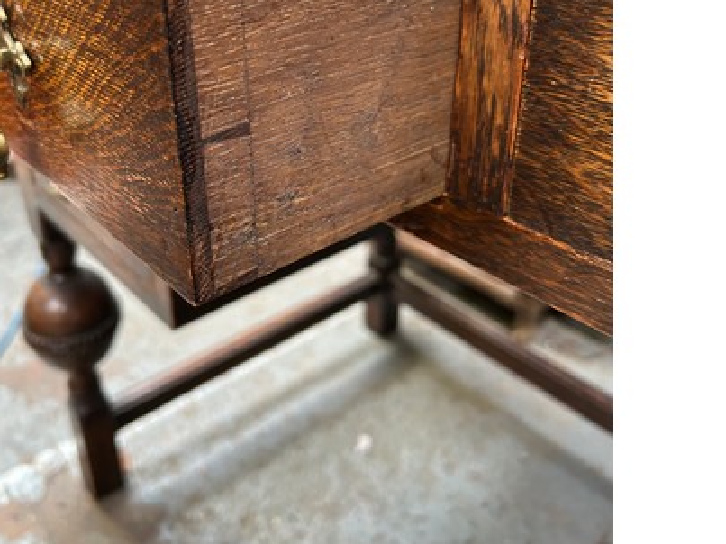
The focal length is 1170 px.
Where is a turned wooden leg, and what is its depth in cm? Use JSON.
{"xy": [78, 348], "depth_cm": 109.6}
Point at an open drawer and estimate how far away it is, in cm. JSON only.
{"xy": [213, 63], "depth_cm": 48.6}
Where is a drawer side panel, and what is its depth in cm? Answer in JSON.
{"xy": [323, 74], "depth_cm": 52.4}
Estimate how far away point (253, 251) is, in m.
0.53
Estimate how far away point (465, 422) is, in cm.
129.7
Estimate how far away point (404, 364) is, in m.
1.43
